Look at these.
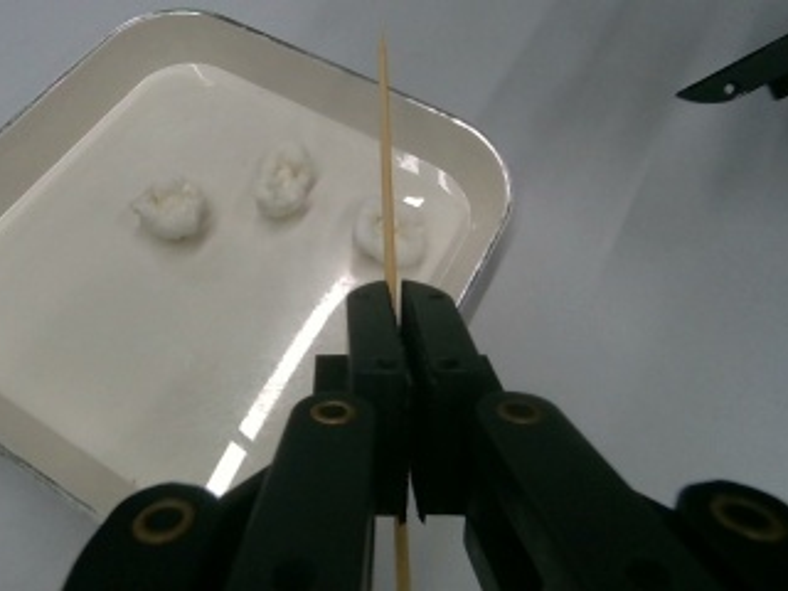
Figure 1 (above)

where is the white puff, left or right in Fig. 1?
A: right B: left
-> B
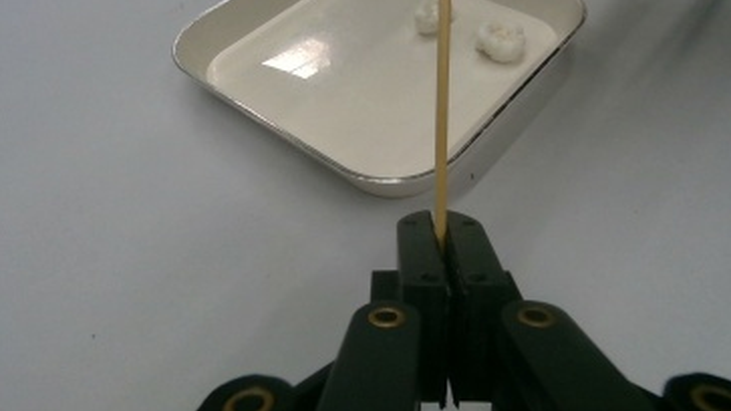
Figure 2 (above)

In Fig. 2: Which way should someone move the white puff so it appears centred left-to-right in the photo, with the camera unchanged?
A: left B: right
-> A
